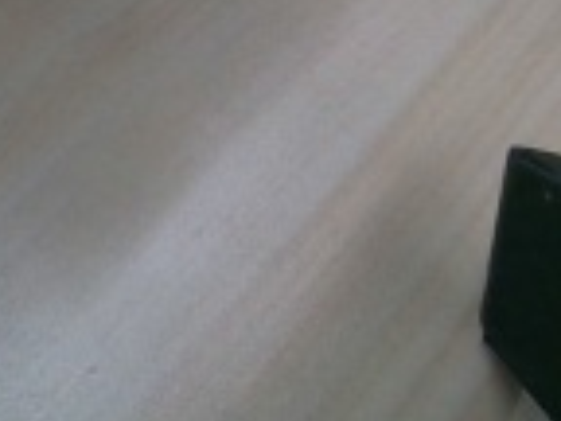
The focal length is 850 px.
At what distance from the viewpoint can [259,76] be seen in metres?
0.123

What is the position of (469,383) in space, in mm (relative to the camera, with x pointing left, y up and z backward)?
(-21, -20, -109)

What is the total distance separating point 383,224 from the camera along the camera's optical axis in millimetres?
116

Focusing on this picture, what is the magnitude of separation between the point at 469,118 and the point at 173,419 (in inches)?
2.33

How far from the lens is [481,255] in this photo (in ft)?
0.383

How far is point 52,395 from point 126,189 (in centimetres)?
2.9

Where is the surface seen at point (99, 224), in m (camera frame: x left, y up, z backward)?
(0.024, -0.002, -0.109)

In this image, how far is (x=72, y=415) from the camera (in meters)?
0.097

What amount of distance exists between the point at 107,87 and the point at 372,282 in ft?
0.145

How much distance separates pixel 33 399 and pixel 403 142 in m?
0.060

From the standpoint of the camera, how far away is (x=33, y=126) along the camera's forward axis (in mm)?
113

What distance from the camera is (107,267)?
0.106m

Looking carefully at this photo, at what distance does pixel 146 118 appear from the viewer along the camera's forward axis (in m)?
0.117

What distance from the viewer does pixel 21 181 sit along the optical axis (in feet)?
0.357

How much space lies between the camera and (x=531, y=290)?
93 millimetres

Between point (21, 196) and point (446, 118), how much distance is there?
60mm

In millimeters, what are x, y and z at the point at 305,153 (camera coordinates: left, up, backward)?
(-3, 8, -119)
